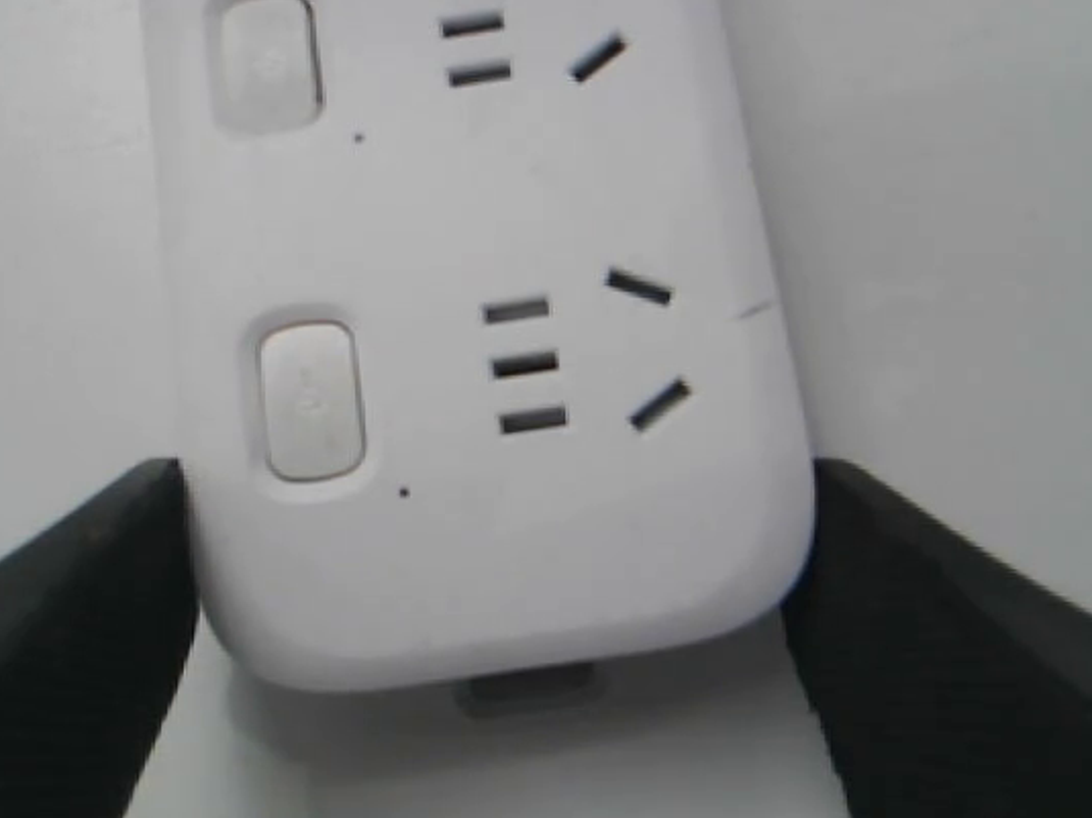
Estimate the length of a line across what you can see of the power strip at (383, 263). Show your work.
Physical size ≈ 6.7 cm
Edge pixels: (171, 283), (763, 229)
Size in pixels = sqrt((763 - 171)^2 + (283 - 229)^2) = 594 px
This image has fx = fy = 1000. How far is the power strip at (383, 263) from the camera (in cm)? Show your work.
Depth = focal length * physical size / size in pixels = 1000 * 6.7 / 594 = 11.3 cm
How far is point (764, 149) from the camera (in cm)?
15.0
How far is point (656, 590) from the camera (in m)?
0.104
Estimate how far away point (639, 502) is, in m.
0.106
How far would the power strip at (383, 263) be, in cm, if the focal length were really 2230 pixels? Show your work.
Depth = focal length * physical size / size in pixels = 2230 * 6.7 / 594 = 25.2 cm
